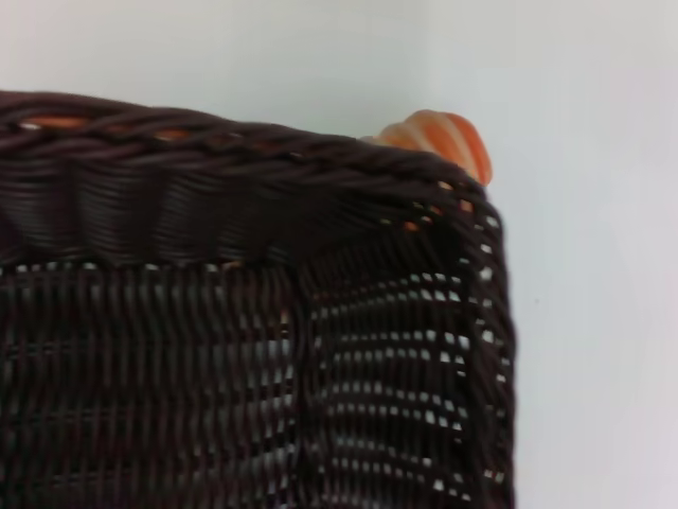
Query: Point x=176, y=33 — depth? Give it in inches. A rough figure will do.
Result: 12
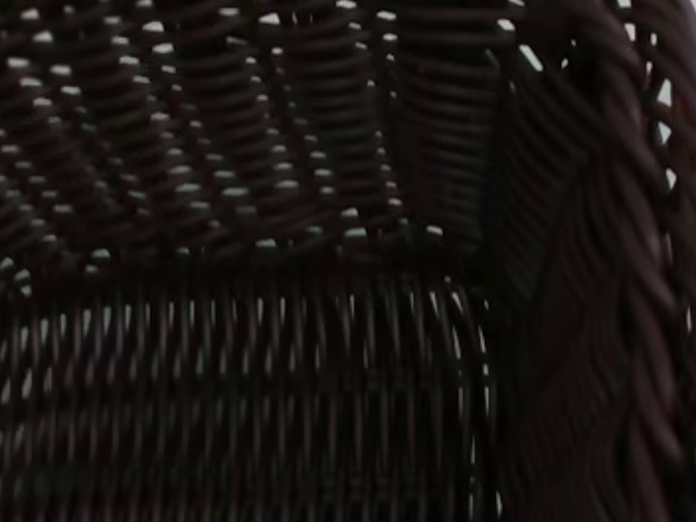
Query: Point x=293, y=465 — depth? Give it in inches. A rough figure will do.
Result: 12
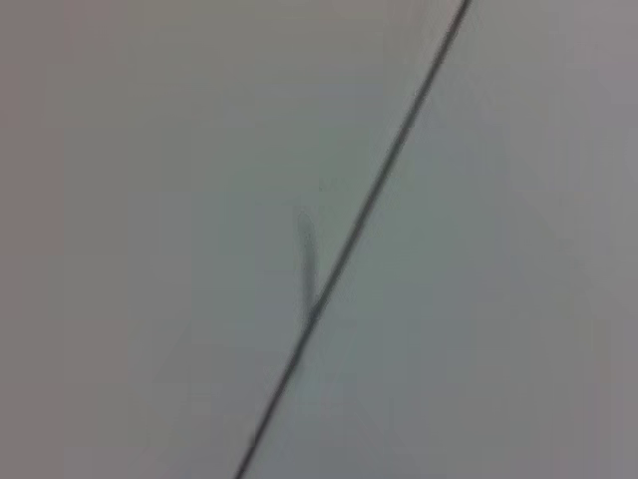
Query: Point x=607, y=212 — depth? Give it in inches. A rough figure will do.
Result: 11
